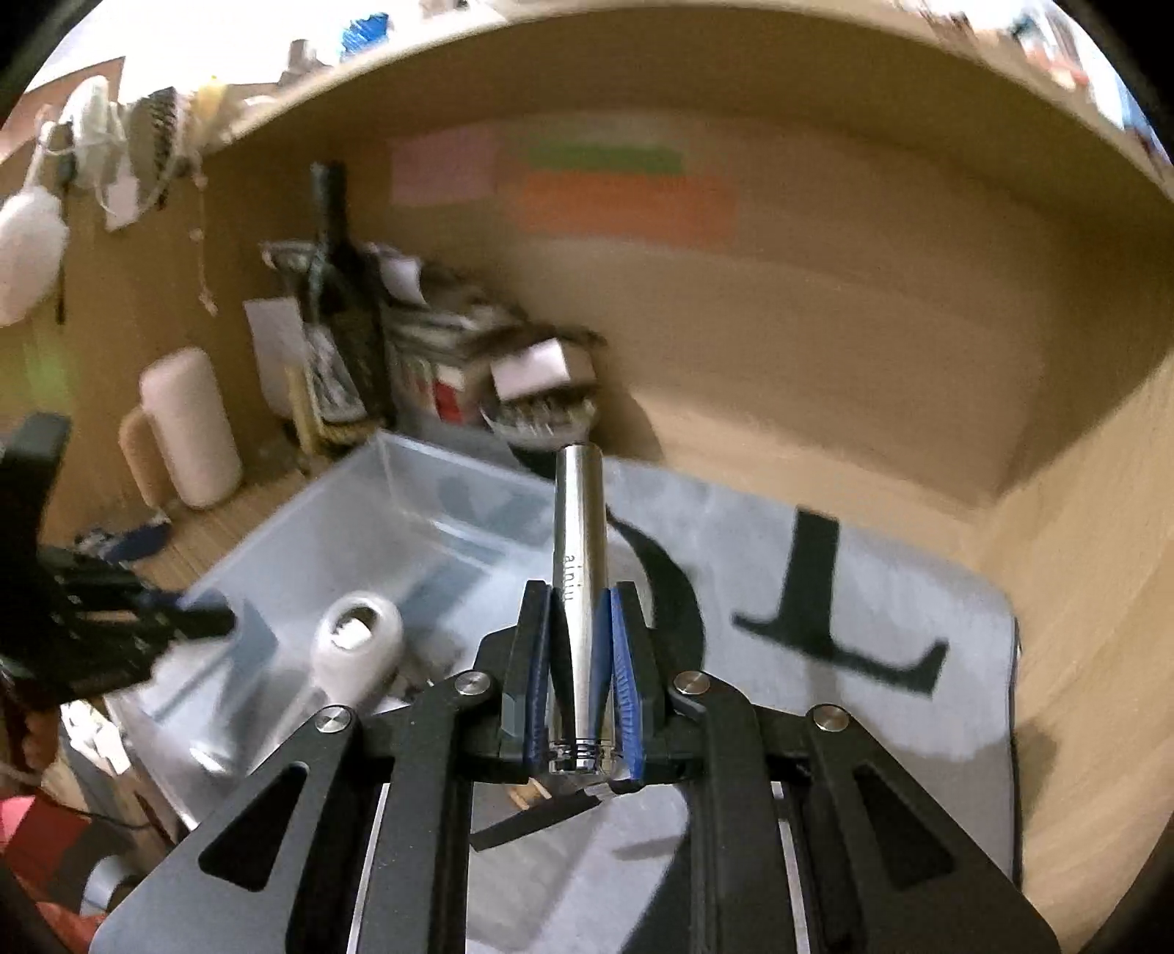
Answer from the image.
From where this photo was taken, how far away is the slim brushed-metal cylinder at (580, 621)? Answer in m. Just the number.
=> 0.107
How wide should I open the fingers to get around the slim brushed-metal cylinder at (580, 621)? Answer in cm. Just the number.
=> 1.4
